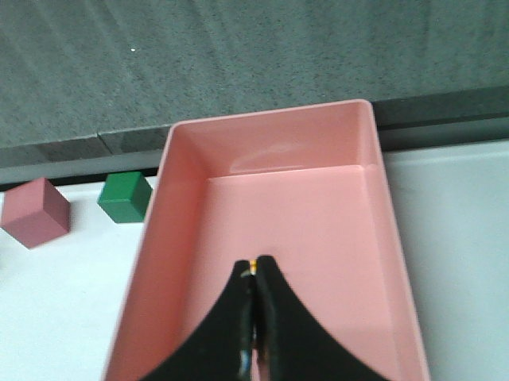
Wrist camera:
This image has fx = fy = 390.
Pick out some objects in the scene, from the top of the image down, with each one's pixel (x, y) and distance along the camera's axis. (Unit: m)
pink plastic bin: [305, 187]; 0.500 m
green cube: [125, 198]; 0.504 m
pink cube: [34, 213]; 0.514 m

